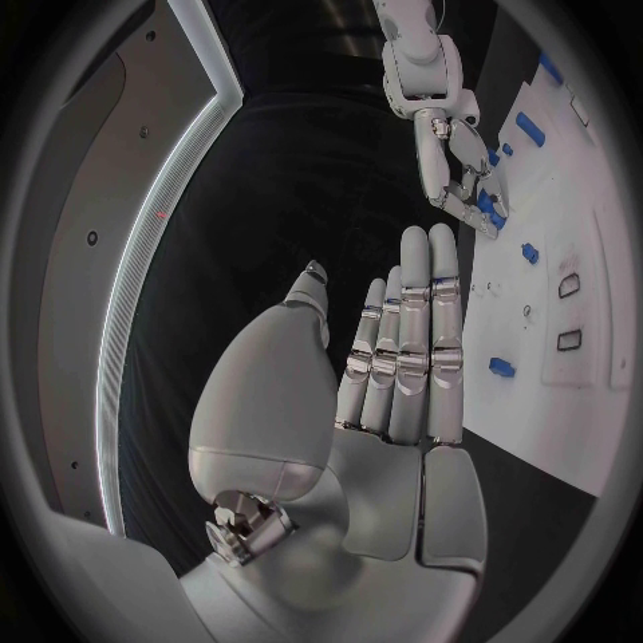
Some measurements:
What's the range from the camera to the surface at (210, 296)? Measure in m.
Roughly 0.687 meters.
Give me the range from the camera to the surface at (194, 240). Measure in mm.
Roughly 762 millimeters.
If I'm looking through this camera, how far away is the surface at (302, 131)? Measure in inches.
Roughly 29.7 inches.
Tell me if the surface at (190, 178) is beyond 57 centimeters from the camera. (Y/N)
Y.
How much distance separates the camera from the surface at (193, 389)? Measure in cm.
Roughly 63.4 centimeters.
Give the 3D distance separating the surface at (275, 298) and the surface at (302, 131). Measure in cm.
Roughly 74.9 centimeters.
